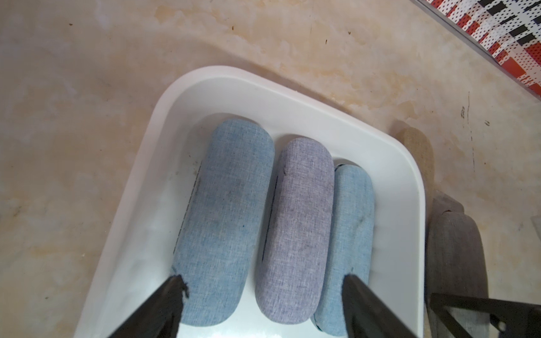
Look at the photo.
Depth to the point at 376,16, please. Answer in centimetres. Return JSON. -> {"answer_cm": 34.0}
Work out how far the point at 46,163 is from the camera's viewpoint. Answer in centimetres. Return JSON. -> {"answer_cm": 15.7}
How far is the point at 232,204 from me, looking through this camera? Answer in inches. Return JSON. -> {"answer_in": 6.7}
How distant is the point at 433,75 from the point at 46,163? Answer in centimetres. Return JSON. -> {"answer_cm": 52.7}
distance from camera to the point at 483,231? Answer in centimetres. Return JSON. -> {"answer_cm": 37.9}
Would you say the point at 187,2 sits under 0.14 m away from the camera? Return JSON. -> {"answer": false}
